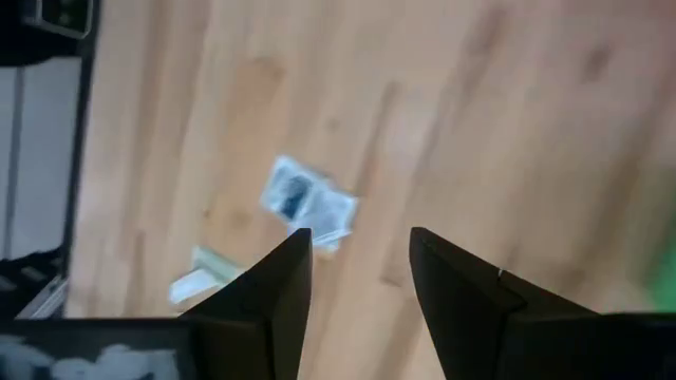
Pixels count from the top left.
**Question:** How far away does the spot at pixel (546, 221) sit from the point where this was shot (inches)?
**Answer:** 9.3

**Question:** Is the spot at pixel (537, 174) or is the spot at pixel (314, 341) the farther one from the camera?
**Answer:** spot at pixel (314, 341)

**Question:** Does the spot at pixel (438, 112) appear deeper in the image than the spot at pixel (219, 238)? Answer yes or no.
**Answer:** no

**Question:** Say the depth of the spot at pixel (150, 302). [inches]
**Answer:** 14.8

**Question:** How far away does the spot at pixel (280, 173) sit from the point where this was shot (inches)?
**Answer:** 11.8

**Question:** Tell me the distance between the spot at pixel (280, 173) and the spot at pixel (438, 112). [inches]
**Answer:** 5.5

